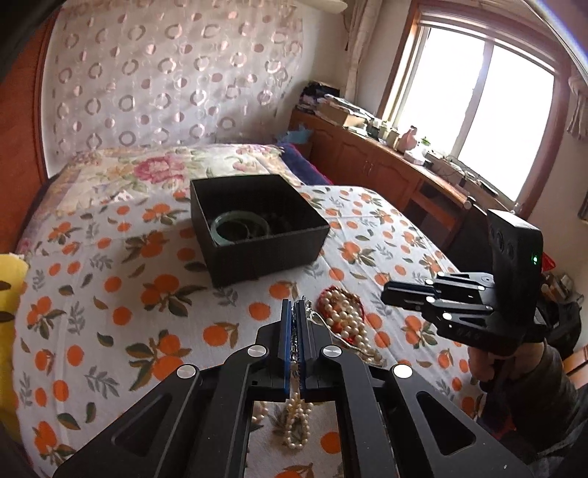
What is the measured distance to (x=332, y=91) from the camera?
1.77m

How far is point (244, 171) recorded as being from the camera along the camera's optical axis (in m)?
1.04

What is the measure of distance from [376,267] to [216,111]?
79.58 inches

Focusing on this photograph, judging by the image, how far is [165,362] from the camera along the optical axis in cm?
14.4

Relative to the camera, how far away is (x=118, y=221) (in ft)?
0.78

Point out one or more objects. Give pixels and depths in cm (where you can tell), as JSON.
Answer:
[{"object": "yellow cloth", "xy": [9, 291]}, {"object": "wooden cabinet", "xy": [386, 166], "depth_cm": 134.6}, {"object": "black open box", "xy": [257, 224], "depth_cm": 28.0}]

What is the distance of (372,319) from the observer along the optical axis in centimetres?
23.2

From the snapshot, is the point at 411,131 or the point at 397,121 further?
the point at 397,121

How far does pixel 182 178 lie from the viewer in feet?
2.85

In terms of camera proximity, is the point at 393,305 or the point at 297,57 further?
the point at 297,57

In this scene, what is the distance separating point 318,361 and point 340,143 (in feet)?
5.99

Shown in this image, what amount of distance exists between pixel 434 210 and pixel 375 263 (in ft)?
3.67

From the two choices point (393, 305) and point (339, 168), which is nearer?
point (393, 305)

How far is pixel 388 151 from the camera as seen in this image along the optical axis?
131.5cm

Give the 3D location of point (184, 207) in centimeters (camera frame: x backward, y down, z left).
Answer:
(-29.3, -6.1, 15.5)

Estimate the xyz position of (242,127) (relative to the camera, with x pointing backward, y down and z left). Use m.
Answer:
(-1.882, -1.160, 0.481)

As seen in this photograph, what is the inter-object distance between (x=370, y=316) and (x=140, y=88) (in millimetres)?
2098

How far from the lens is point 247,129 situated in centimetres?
191.5
